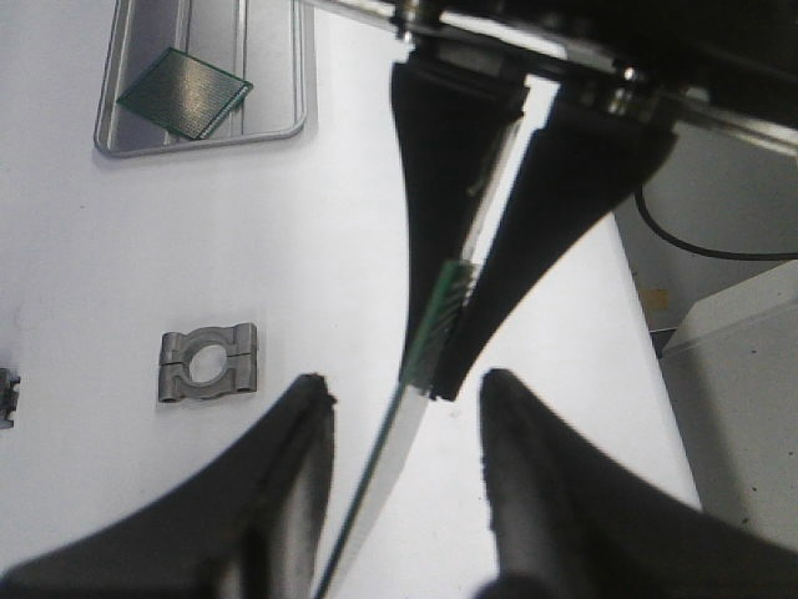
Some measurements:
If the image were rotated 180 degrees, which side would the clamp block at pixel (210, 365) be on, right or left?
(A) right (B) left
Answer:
A
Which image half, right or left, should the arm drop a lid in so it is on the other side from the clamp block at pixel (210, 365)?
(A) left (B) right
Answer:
B
